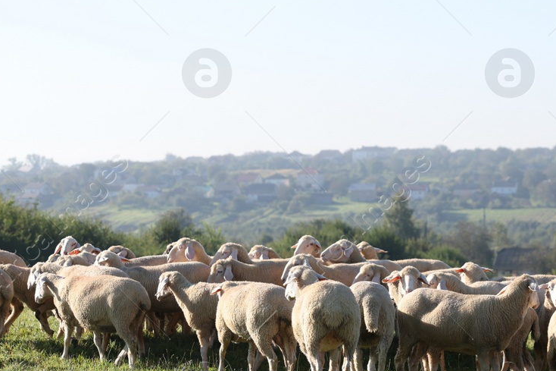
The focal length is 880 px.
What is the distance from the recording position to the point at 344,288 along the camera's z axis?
12.7m

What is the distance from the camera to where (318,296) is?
12557 mm

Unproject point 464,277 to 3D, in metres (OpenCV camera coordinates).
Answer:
(3.80, 1.87, 17.63)

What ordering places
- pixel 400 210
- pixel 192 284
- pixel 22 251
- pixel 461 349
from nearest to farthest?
1. pixel 461 349
2. pixel 192 284
3. pixel 22 251
4. pixel 400 210

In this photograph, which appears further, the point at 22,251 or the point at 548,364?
the point at 22,251

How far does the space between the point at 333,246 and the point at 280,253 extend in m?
25.7

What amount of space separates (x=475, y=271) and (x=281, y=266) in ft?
13.6

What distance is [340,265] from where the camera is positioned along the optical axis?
716 inches

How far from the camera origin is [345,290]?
41.4 ft

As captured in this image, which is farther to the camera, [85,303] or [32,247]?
[32,247]

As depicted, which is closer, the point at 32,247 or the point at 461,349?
the point at 461,349

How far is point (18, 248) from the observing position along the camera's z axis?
47.6m

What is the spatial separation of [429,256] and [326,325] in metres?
48.0

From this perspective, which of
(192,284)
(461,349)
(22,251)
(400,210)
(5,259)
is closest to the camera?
(461,349)

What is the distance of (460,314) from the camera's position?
13.7 metres

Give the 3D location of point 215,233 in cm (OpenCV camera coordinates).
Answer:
(-364, 286, 5261)

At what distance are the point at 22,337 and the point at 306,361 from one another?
602 centimetres

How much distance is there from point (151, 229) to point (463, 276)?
117ft

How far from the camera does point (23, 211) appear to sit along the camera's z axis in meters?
50.0

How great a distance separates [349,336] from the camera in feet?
41.0

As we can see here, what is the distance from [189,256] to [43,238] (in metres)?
29.0

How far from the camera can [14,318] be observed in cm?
1784

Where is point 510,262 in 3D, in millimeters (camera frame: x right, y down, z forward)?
(19298, 6364, 71682)
